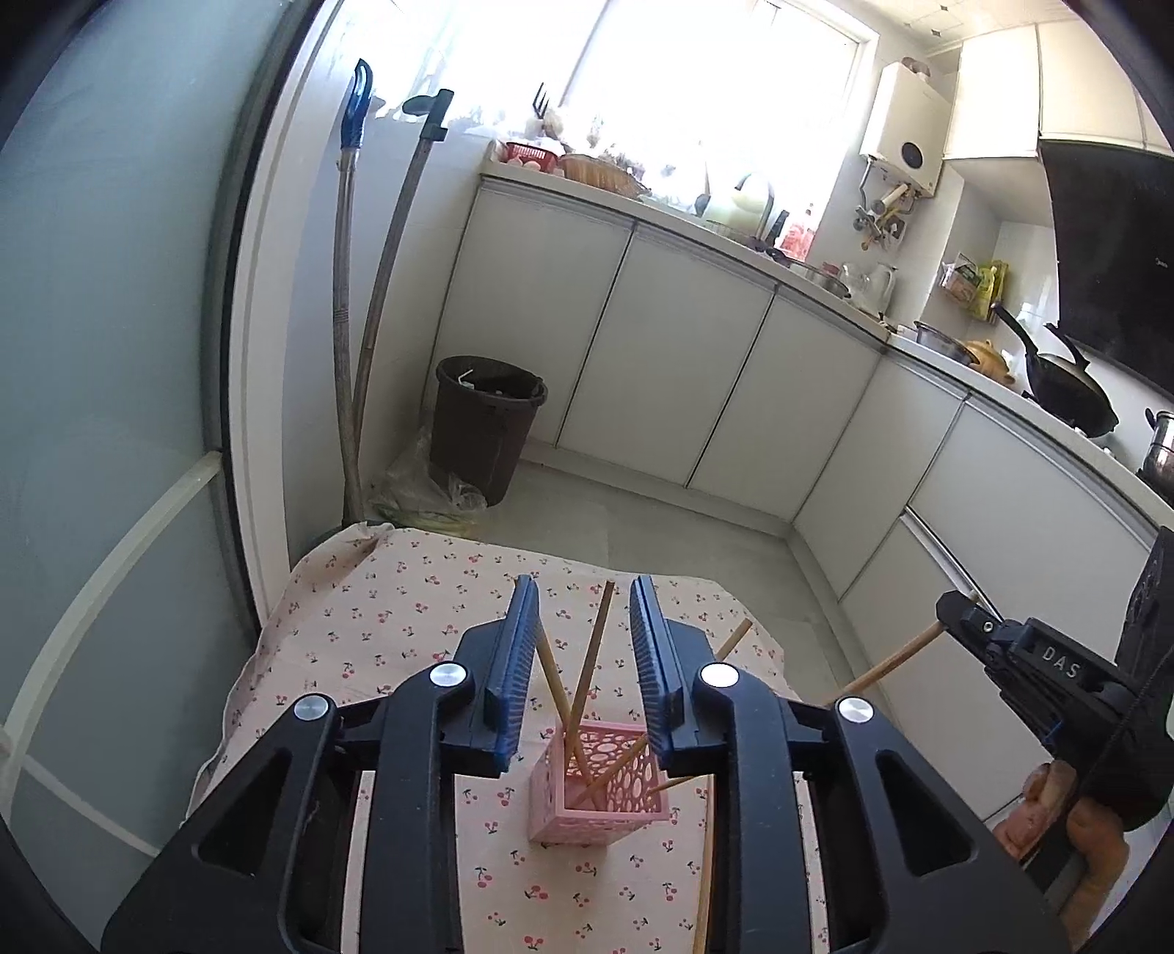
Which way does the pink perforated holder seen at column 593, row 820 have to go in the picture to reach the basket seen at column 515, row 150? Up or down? up
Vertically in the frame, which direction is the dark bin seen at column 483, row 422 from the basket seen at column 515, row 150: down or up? down
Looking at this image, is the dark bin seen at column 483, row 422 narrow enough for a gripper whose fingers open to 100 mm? nope
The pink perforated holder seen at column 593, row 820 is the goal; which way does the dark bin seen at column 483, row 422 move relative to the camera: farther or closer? closer
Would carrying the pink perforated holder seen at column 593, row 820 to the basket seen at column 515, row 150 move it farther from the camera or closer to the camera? farther
